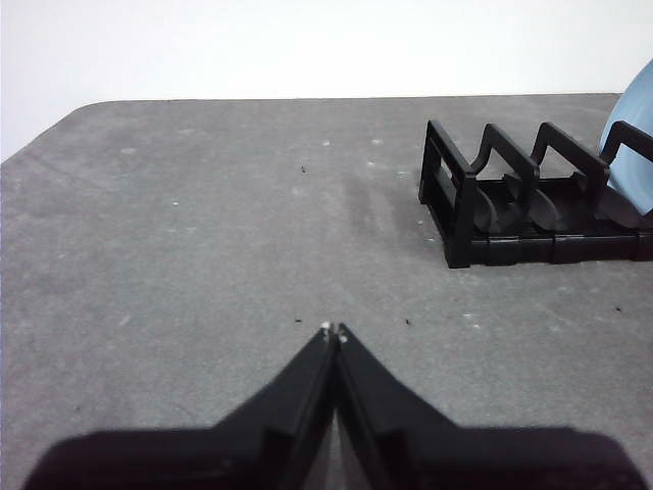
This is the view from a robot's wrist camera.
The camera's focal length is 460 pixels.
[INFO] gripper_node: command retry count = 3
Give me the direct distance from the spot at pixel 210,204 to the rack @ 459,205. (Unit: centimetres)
It comes to 23.6 centimetres.
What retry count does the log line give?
3 retries
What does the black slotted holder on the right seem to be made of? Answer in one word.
Plastic
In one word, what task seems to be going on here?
Dish-racking
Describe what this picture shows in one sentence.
A dark gripper points over a mostly empty, speckled grey surface, with a black rack and part of a light blue plate on the right and a white background behind.
